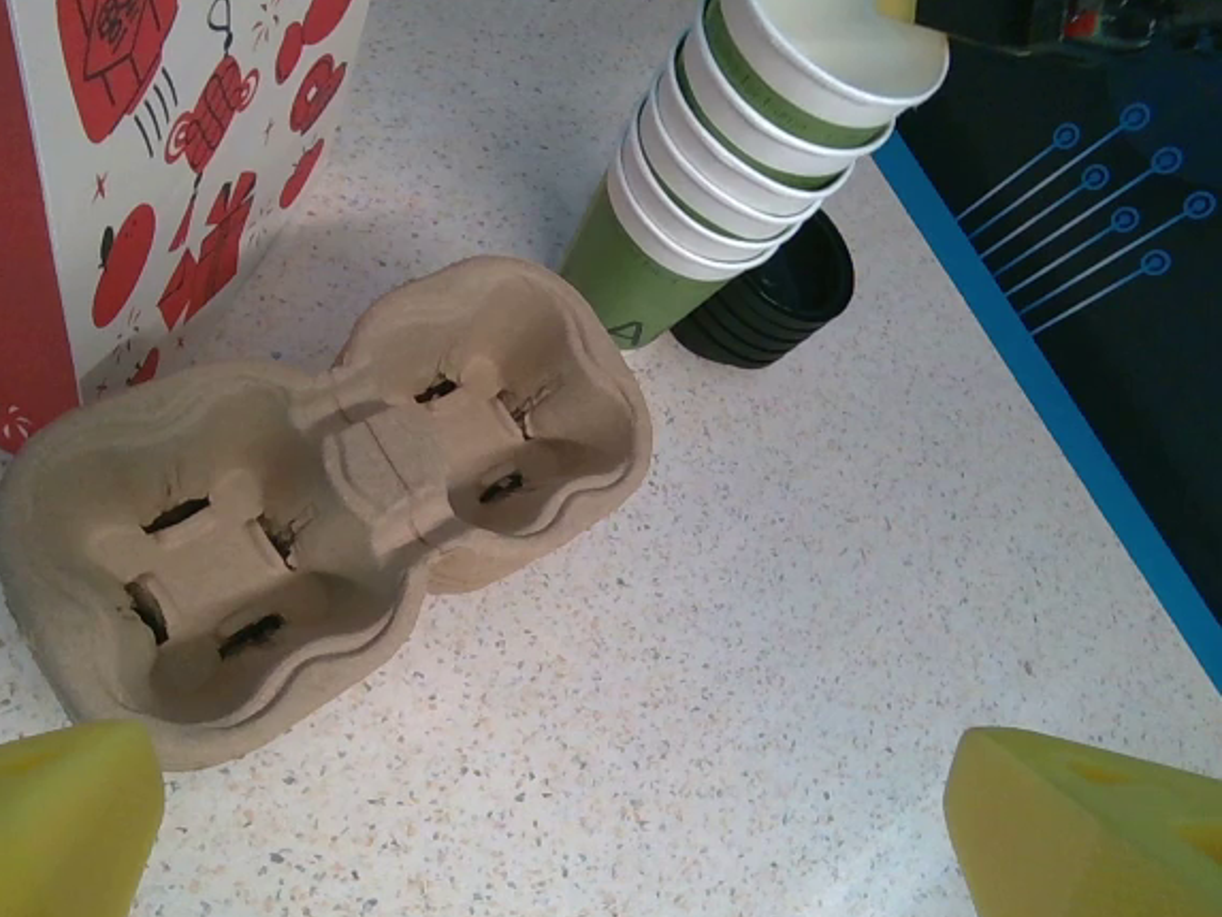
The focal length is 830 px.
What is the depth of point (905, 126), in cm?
68.8
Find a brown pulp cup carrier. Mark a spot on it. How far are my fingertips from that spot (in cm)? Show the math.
Where the fingertips would meet: at (550, 766), depth ~ 9.3 cm
Brown pulp cup carrier: at (224, 538), depth ~ 27.1 cm
Ahead = object depth - fingertip depth = 27.1 - 9.3 = 17.8 cm
Right of the fingertips ~ -10.4 cm
Down from the fingertips ~ -0.9 cm
Straight-line distance = sqrt(ahead**2 + right**2 + down**2) = sqrt(17.8**2 + (-10.4)**2 + (-0.9)**2) = 20.6 cm
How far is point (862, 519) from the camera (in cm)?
48.4
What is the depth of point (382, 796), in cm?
32.0
